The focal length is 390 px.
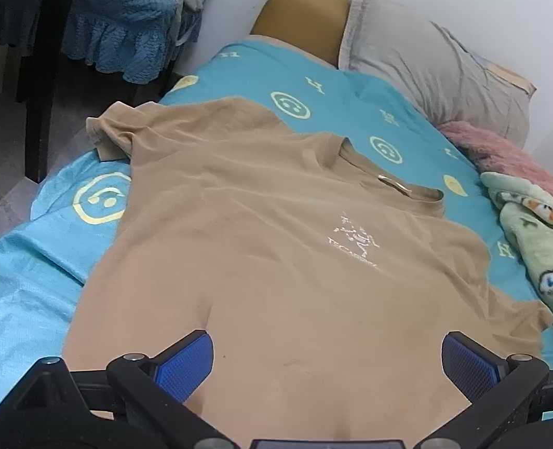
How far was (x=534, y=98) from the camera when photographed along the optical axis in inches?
43.53

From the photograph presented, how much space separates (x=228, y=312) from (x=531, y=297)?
1.899 ft

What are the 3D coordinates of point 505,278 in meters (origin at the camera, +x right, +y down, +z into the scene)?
(0.401, 0.093, 0.591)

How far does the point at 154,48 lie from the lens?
845 mm

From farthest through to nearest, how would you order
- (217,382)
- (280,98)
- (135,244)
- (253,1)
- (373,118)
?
(253,1) → (373,118) → (280,98) → (135,244) → (217,382)

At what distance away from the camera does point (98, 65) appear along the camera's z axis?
33.68 inches

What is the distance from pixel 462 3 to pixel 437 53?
27.5 cm

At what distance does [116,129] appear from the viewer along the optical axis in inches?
15.18

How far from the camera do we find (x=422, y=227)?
1.671ft

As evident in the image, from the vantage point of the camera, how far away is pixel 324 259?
1.259 feet

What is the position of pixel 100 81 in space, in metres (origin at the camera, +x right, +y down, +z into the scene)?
(-0.616, -0.490, 1.168)

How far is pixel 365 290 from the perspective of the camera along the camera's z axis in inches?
14.75

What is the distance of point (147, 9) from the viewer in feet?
2.497

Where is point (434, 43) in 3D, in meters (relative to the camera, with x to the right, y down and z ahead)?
(0.423, -0.512, 0.928)

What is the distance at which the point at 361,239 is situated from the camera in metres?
0.437

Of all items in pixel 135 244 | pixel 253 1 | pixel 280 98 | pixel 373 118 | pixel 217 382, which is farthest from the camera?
pixel 253 1

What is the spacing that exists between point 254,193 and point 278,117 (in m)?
0.184

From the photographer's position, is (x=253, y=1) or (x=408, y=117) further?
(x=253, y=1)

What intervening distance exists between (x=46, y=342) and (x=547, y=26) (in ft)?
4.877

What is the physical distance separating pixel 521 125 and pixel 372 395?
1111mm

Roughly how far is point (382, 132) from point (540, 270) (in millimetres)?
420

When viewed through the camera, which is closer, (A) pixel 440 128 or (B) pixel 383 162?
(B) pixel 383 162

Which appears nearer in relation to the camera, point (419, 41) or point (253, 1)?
point (419, 41)
